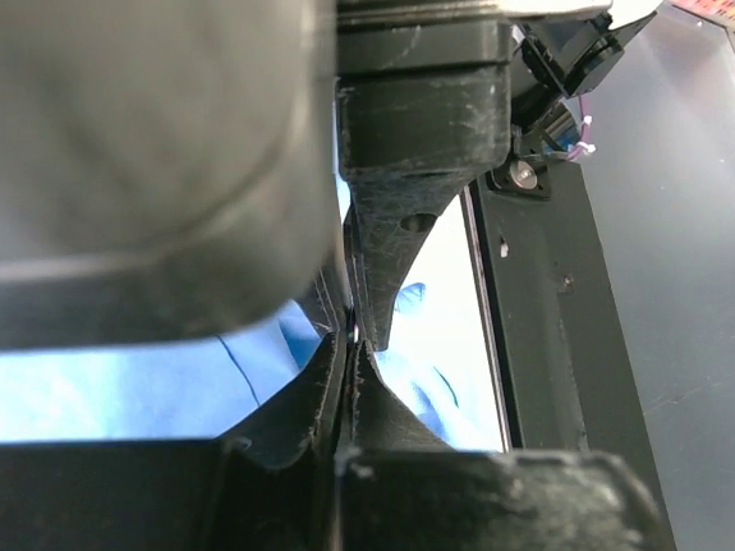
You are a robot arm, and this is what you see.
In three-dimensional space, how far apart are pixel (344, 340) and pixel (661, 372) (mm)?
426 mm

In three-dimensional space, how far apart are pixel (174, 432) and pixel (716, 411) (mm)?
478 mm

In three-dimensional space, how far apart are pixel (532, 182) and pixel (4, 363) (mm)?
423 mm

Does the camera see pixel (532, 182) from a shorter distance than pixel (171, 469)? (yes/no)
no

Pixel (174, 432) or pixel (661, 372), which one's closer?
pixel (174, 432)

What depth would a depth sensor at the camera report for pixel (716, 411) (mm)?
466 mm

